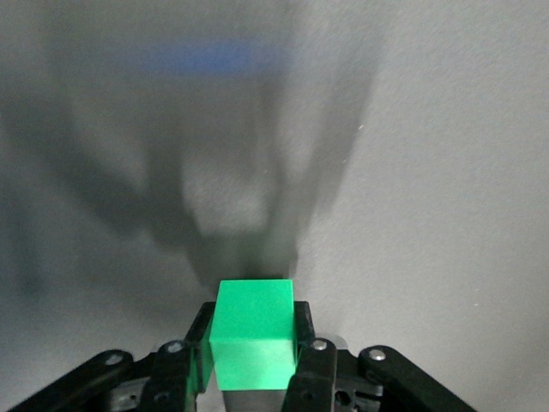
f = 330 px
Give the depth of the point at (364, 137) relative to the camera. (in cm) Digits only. 14.1
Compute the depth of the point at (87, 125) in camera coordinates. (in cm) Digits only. 12.9
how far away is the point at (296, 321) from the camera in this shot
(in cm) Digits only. 14.0
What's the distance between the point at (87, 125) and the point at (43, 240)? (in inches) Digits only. 2.5
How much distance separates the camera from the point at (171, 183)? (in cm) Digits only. 14.5
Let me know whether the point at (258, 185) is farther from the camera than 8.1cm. yes
